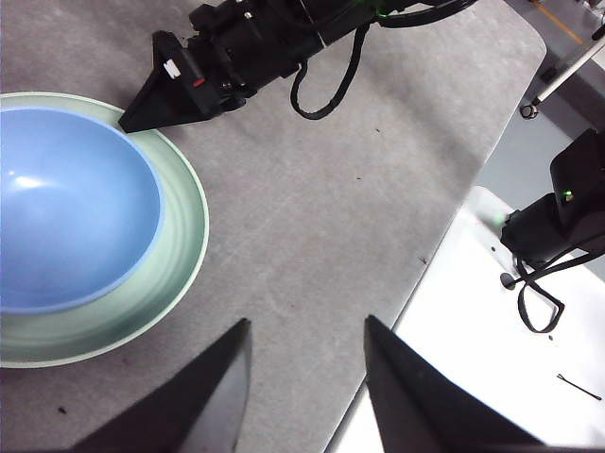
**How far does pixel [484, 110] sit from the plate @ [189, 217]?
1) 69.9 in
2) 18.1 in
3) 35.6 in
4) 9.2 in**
2

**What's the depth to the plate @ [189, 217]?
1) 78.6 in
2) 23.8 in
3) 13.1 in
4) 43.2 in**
3

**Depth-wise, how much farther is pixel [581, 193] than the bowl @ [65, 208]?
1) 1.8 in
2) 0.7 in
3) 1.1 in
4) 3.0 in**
4

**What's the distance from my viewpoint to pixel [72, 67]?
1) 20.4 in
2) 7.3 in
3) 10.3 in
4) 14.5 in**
4

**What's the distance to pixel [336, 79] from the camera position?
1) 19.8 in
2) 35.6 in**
1

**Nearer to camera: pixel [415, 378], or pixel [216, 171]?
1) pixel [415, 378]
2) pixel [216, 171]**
1

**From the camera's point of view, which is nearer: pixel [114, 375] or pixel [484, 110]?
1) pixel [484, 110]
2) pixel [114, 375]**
2

